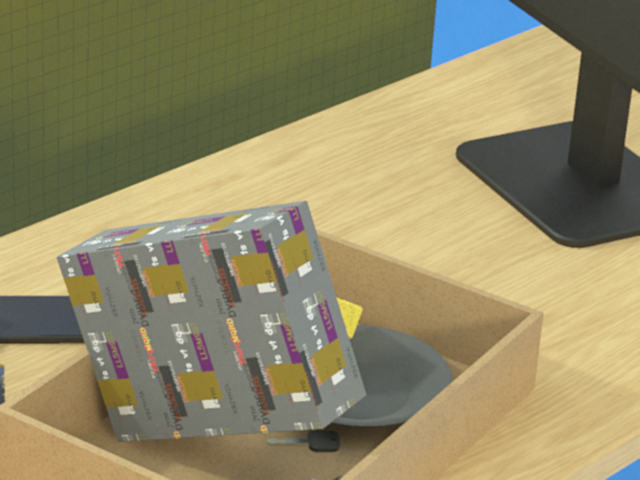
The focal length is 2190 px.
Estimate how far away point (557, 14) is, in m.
2.116
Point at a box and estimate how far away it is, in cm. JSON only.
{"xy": [213, 325], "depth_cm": 161.8}
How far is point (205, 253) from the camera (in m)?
1.597
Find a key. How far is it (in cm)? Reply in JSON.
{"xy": [312, 441], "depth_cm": 173.0}
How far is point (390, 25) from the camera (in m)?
2.736
